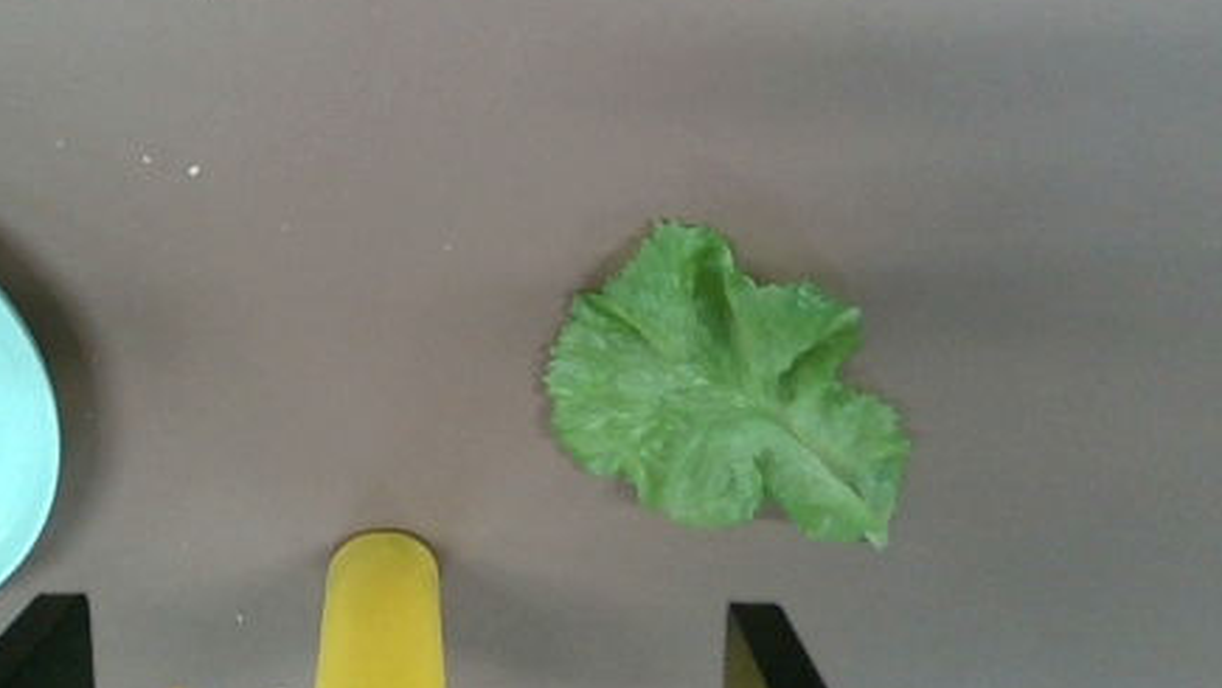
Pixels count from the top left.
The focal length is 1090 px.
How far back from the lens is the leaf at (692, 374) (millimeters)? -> 429
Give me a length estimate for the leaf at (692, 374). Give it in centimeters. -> 16.0
